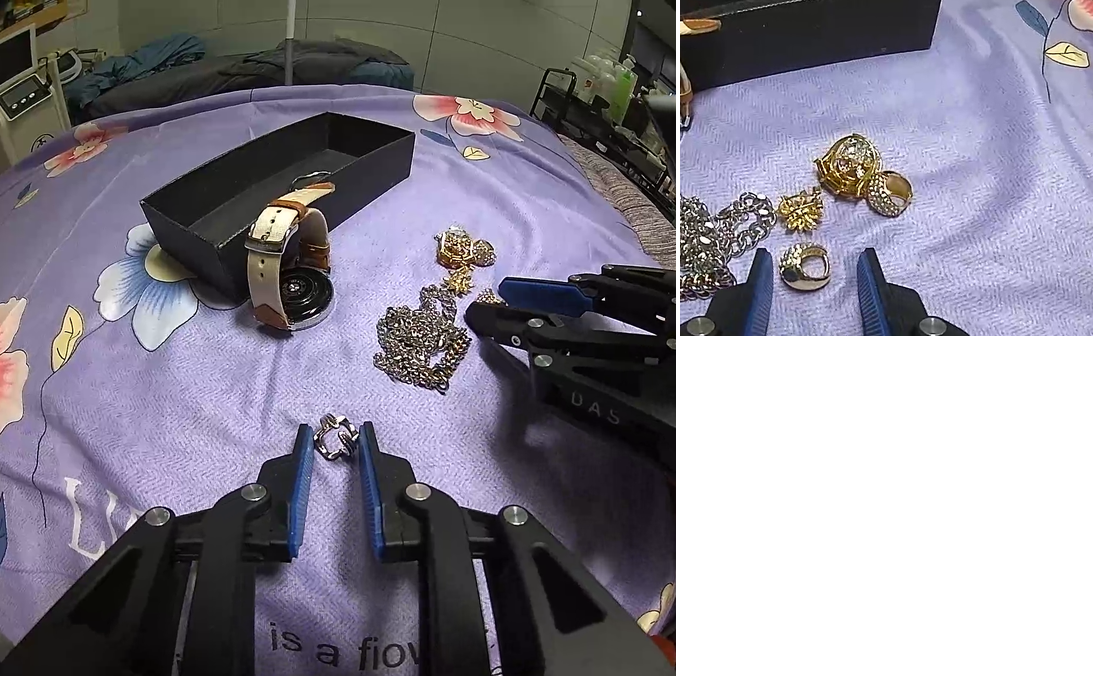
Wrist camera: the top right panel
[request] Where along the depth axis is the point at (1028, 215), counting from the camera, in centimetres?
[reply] 14.1 centimetres
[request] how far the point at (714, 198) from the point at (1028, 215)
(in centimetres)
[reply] 13.0 centimetres
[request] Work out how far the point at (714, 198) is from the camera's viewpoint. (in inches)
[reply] 5.2 inches
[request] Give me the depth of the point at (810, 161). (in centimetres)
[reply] 15.1 centimetres
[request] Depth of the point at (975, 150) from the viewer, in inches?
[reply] 6.4 inches
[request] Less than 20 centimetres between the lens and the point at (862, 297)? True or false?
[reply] true
